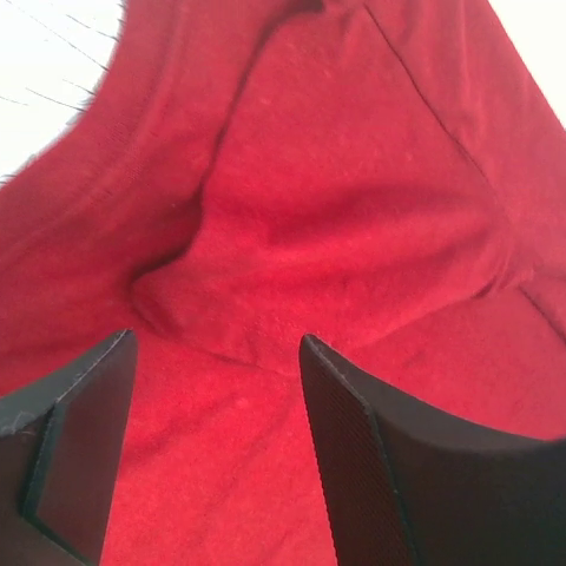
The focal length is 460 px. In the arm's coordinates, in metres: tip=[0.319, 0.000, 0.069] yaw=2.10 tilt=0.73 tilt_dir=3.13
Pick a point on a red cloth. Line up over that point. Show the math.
Red cloth: pixel (354, 173)
Spot straight below the gripper: (176, 311)
Offset right in the image: about 0.090 m
Offset up in the image: about 0.051 m
Image right, in the arm's axes = (cos(yaw), sin(yaw)) = (cos(2.10), sin(2.10)) = (-0.505, 0.863)
Image up, in the arm's axes = (-sin(yaw), cos(yaw)) = (-0.863, -0.505)
Move = offset right * image right + offset up * image up = 0.090 * (-0.505, 0.863) + 0.051 * (-0.863, -0.505) = (-0.089, 0.052) m
Target = tip + move = (0.319, 0.000) + (-0.089, 0.052) = (0.230, 0.052) m
Distance to move = sqrt((-0.089)^2 + 0.052^2) = 0.103 m
Lined up to begin with (within 0.02 m)? 0.103 >= 0.02, so no
